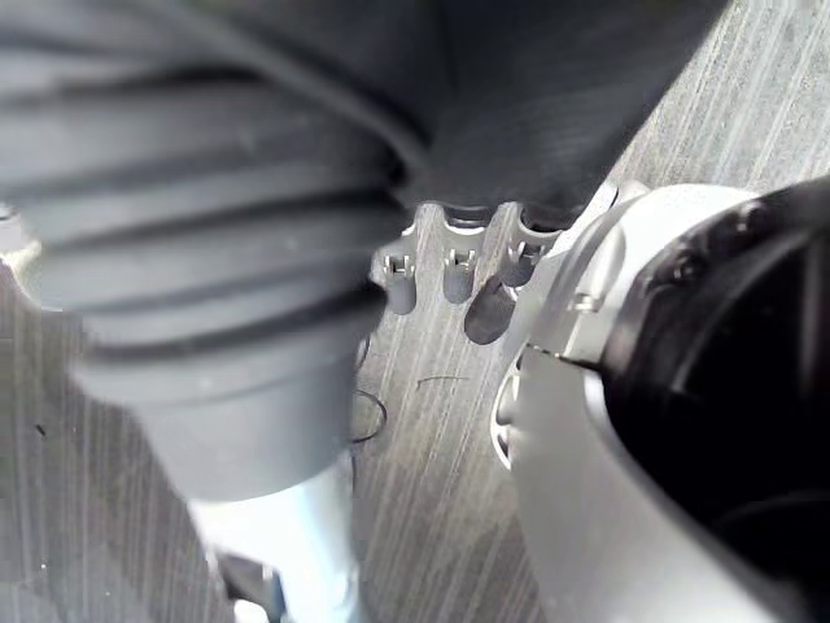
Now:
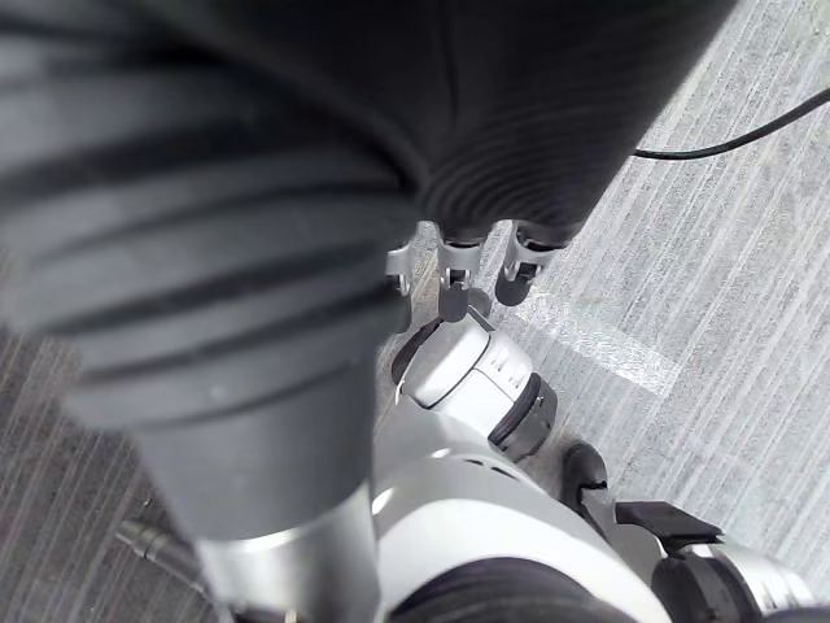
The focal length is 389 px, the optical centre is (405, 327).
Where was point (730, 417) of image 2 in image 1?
hidden
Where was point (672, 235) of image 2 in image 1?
[680, 137]
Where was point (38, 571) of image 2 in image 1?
[177, 538]
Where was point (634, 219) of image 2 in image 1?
hidden
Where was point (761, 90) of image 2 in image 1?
out of view
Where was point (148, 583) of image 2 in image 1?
hidden
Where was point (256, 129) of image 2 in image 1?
on the gripper
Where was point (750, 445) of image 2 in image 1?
hidden
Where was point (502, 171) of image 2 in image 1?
on the gripper
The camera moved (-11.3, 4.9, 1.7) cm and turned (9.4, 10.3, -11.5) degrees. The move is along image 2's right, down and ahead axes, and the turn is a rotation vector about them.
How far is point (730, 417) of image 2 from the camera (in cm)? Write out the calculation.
Same point in image 1: hidden, so can't triangulate
Depth by eye ≈ 68.6 cm
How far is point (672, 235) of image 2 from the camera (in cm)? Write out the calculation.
Same point in image 1: (680, 137)
Lens distortion: small
Corrected for the turn = (680, 137) rotated by (-9.4, -10.3, 11.5) degrees = (597, 268)
Disparity in x = 597 − 672 = -75 px
Pixels from centre = 597 − 405 = 192 px
Depth = (focal length × move right − pixels from centre × move ahead) ÷ disparity = (389 × (-11.3) − 192 × 1.7) ÷ (-75) = (-4395.7 − 326.4) ÷ (-75) = -4722.1 ÷ (-75) = 63.0 cm
